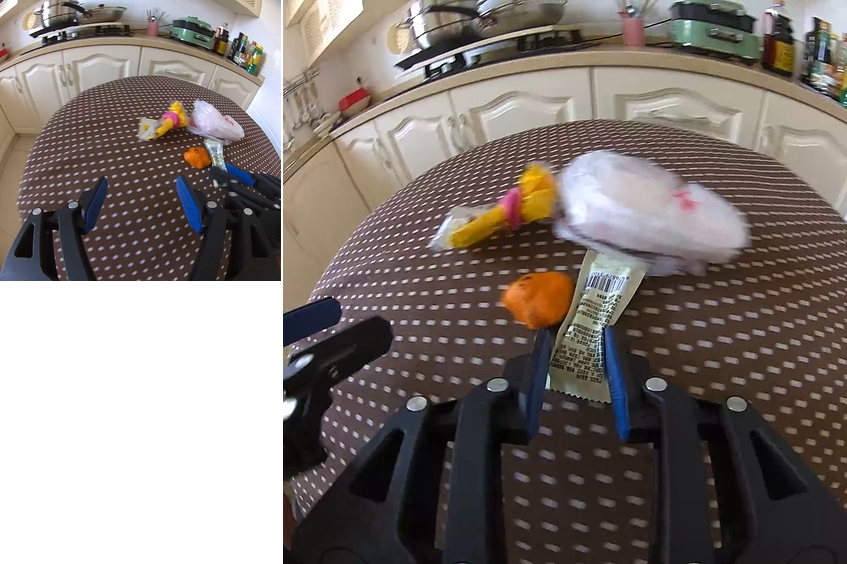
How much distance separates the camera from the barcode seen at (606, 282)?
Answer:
around 137 millimeters
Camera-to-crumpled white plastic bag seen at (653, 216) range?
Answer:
around 123 millimeters
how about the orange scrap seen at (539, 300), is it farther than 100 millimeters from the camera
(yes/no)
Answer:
yes
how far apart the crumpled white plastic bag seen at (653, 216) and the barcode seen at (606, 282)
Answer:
around 41 millimeters
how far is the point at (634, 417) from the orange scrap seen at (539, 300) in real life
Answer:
around 80 millimeters
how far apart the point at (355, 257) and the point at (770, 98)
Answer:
around 775 millimeters
